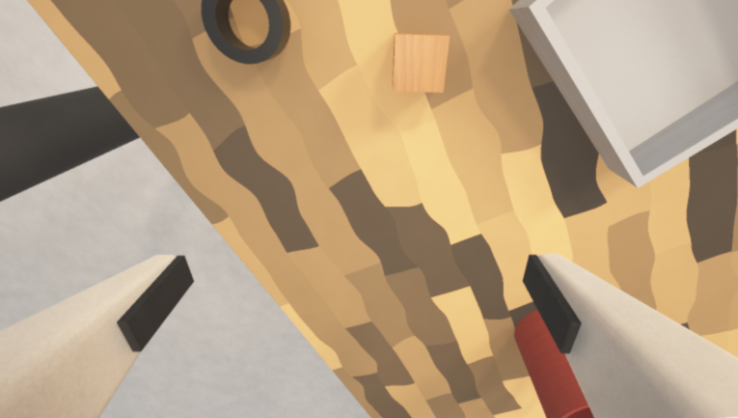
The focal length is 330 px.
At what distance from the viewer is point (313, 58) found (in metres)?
0.227

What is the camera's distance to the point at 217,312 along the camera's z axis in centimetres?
139.8

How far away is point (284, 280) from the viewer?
327 millimetres

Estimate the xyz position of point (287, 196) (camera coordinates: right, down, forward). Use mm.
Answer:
(-69, -11, 281)

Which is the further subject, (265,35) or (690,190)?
(690,190)

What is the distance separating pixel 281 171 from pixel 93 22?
5.97 inches

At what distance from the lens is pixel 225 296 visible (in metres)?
1.352

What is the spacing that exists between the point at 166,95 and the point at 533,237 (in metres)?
0.314

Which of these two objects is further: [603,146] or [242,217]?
[242,217]

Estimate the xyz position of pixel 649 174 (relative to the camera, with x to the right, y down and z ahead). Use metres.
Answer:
(0.190, -0.024, 0.219)

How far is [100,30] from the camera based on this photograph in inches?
8.92

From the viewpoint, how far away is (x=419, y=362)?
37.8 cm

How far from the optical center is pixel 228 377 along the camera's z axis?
1.614 meters

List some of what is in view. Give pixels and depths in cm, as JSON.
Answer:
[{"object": "tray", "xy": [661, 59], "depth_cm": 21.3}, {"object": "mug", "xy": [555, 381], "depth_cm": 27.4}, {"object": "block", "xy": [420, 62], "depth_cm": 19.6}]

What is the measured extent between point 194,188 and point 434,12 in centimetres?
22.9

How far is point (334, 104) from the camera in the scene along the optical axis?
9.52 inches

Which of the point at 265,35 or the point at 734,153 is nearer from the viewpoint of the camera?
the point at 265,35

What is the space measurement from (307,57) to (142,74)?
11.9 centimetres
